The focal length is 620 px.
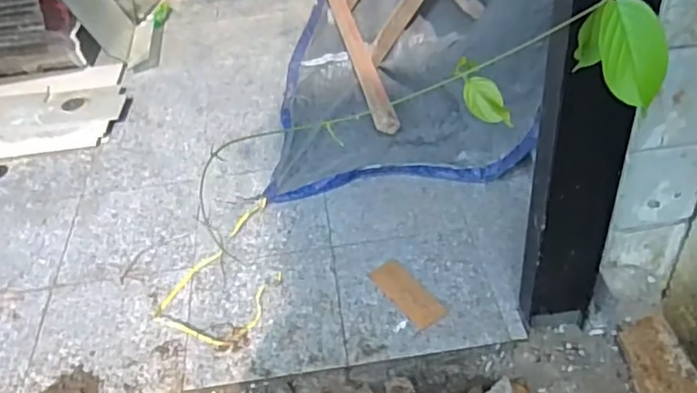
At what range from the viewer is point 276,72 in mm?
2427

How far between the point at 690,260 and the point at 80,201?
1.73 meters

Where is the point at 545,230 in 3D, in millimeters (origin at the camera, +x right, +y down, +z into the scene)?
(408, 70, 1283)

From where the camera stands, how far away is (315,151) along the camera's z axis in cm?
205.9

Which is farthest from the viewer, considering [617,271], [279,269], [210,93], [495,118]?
[210,93]

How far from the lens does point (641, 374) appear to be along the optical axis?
136.0 centimetres

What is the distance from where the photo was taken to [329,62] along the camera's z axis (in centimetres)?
239.5

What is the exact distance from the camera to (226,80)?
2.46 meters

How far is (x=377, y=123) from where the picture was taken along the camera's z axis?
2024mm

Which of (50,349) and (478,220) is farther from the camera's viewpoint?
(478,220)

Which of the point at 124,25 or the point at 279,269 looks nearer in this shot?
the point at 279,269

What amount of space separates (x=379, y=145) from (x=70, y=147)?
42.51 inches

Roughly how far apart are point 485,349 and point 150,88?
65.23 inches

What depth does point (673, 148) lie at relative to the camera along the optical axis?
125.8 centimetres

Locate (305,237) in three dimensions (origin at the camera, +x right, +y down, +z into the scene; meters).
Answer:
(-0.122, 0.117, 1.763)

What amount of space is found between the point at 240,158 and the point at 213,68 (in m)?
0.62

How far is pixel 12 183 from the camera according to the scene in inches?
80.70

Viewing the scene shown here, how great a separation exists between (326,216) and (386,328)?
1.394 feet

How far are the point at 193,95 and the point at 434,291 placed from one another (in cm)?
131.4

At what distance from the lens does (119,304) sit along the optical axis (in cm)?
163.9

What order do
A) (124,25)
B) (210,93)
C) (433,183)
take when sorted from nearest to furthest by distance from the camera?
(433,183)
(210,93)
(124,25)

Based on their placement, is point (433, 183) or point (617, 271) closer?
point (617, 271)

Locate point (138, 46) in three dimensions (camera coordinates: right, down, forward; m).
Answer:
(-0.876, -0.626, 2.588)
